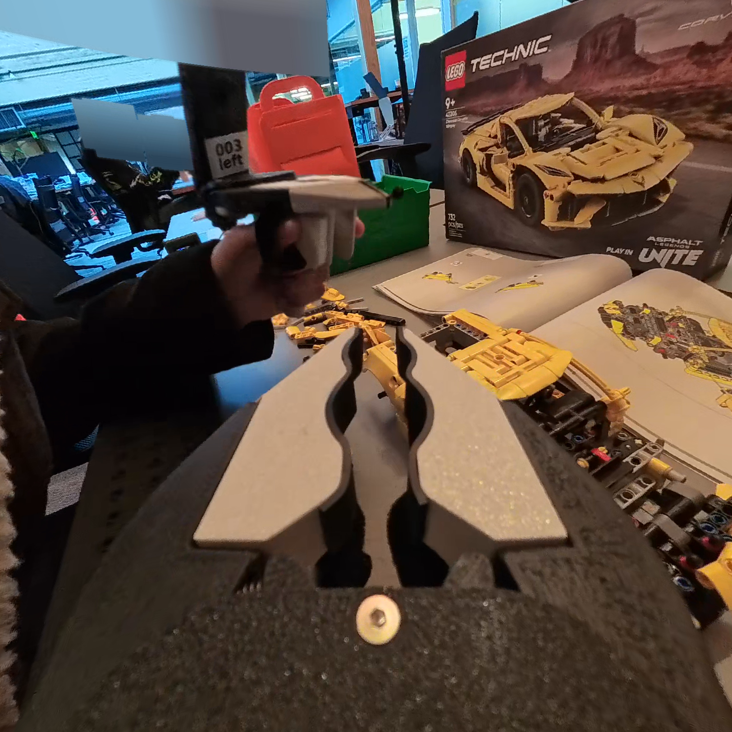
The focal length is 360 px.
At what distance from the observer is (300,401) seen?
9.6 centimetres

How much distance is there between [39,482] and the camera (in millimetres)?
278

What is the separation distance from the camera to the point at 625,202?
1.293 feet

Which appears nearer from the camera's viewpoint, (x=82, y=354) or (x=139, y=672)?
(x=139, y=672)

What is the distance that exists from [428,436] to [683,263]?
0.452 m

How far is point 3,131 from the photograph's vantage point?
486.0cm

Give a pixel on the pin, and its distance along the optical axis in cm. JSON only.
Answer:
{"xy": [670, 473], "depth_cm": 18.3}

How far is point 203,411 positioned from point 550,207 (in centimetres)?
48.3

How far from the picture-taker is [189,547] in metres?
0.064

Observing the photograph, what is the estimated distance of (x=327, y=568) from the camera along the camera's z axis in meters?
0.202

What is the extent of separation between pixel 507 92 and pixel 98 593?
59.8 centimetres

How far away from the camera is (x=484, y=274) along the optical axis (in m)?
0.491

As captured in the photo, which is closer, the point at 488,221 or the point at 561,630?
the point at 561,630

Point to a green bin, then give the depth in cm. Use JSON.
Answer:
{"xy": [396, 222], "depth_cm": 60.7}

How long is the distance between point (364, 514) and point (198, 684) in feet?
0.658

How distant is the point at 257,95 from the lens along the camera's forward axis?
3.309 metres

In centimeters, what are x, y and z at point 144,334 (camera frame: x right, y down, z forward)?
(-20.0, -2.9, 34.4)

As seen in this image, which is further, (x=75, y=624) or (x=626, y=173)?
(x=626, y=173)

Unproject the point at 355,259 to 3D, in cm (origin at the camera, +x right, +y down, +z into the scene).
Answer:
(-1.5, -18.0, 62.0)

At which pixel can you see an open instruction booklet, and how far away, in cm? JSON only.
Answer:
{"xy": [677, 325], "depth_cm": 29.3}
